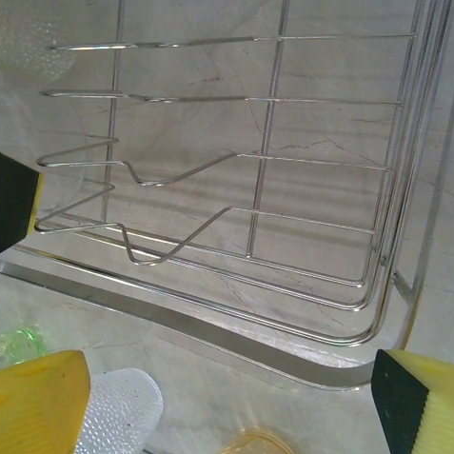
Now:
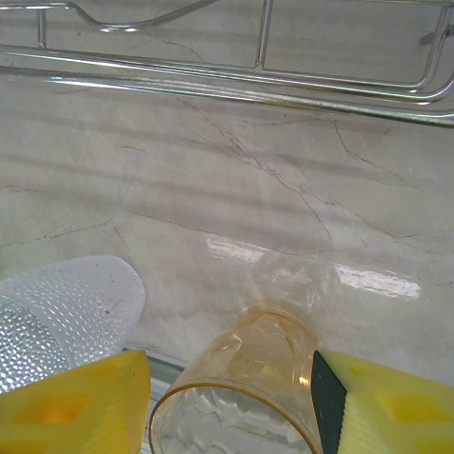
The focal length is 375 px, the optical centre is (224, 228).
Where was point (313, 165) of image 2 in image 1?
[296, 318]
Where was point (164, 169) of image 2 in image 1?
[183, 307]
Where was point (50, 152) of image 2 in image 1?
[101, 283]
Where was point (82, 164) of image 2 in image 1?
[123, 295]
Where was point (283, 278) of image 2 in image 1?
[274, 407]
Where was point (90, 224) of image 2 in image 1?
[125, 341]
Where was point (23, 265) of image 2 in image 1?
hidden
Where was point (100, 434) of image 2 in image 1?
on the gripper
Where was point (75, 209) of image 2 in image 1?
[115, 329]
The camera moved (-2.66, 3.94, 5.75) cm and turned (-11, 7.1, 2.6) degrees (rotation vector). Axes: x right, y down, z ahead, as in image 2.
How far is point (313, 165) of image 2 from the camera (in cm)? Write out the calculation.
Same point in image 1: (296, 318)
Lens distortion: small
Without the rotation = (296, 318) rotated by (11, -7.1, -2.6) degrees = (250, 241)
Parallax in y = 241 - 165 = 76 px
Pixels from centre = 241 - 228 = 13 px
Depth = (focal length * move down - pixels from centre * move ahead) / parallax = (375 * 3.94 - 13 * 5.75) / 76 = (1477.5 - 74.75) / 76 = 1402.75 / 76 = 18.5 cm
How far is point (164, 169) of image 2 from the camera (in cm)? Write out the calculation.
Same point in image 1: (183, 307)
Lens distortion: small
Without the rotation = (183, 307) rotated by (11, -7.1, -2.6) degrees = (138, 237)
Parallax in y = 237 - 169 = 68 px
Pixels from centre = 237 - 228 = 9 px
Depth = (focal length * move down - pixels from centre * move ahead) / parallax = (375 * 3.94 - 9 * 5.75) / 68 = (1477.5 - 51.75) / 68 = 1425.75 / 68 = 21.0 cm
